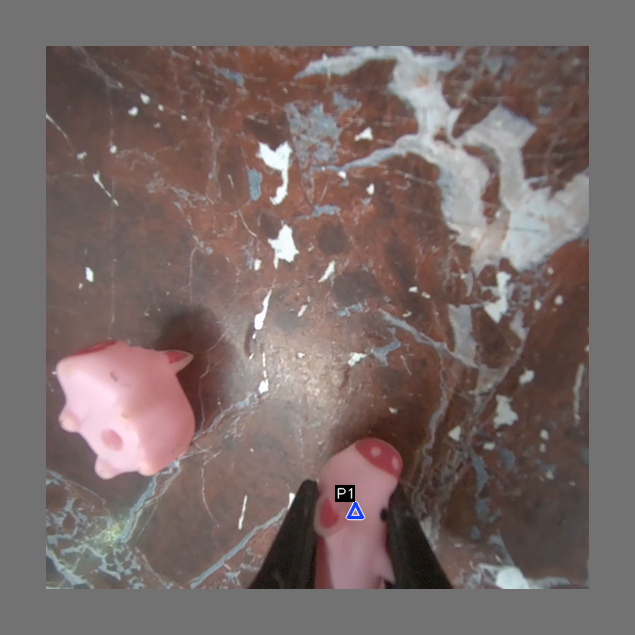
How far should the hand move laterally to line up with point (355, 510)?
right: 0.003 meters
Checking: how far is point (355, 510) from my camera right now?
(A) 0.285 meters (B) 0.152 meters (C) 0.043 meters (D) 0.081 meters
(D)
